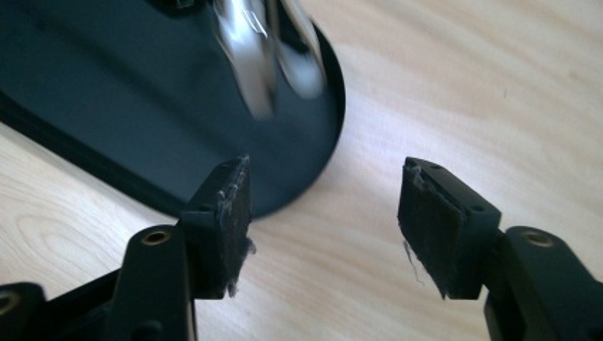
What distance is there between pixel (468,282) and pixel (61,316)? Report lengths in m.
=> Approx. 0.089 m
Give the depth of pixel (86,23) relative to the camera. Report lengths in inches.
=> Approx. 8.8 in
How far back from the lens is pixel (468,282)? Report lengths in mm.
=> Approx. 75 mm
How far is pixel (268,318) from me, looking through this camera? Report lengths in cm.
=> Approx. 19.7 cm
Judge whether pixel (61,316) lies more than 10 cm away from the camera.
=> No
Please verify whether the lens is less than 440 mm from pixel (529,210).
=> Yes
